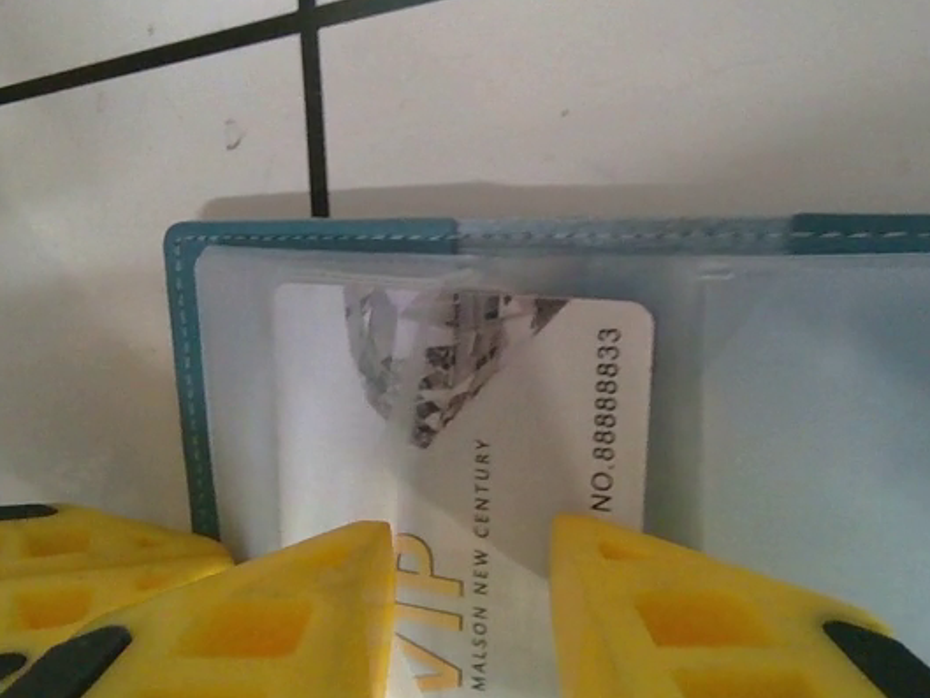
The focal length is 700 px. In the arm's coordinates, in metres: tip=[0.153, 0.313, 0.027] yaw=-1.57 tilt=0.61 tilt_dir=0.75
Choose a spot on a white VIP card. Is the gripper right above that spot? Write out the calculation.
White VIP card: pixel (568, 382)
Going straight down, the gripper lands at: (492, 536)
Error right in the image ≈ 0.012 m
Error up in the image ≈ 0.023 m
Image right, in the arm's axes = (cos(yaw), sin(yaw)) = (cos(-1.57), sin(-1.57)) = (0.001, -1.000)
Image up, in the arm's axes = (-sin(yaw), cos(yaw)) = (1.000, 0.001)
Move = error right × image right + error up × image up = 0.012 × (0.001, -1.000) + 0.023 × (1.000, 0.001) = (0.023, -0.012) m
New position = tip + move = (0.153, 0.313) + (0.023, -0.012) = (0.176, 0.301) m
Distance to move = √(0.023² + (-0.012)²) = 0.026 m
Lined up (within 0.02 m)? 0.026 ≥ 0.02, so no
